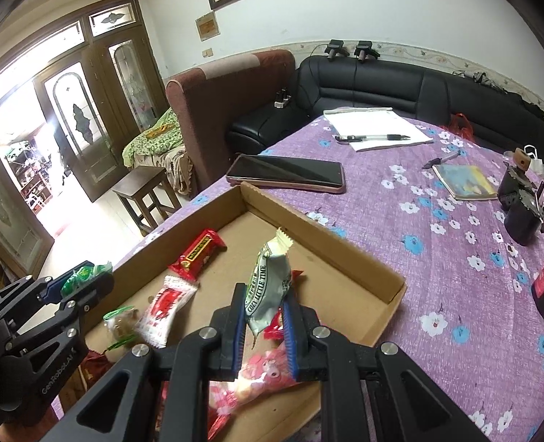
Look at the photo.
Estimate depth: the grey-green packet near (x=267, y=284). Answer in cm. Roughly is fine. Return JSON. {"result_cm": 9}
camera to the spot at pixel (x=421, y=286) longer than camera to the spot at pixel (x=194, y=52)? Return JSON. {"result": false}
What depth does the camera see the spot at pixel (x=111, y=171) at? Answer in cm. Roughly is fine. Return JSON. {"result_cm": 232}
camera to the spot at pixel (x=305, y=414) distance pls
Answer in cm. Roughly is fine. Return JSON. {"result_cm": 9}
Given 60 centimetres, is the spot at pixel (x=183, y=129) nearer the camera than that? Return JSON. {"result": false}
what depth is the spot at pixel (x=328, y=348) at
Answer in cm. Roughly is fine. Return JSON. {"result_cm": 6}
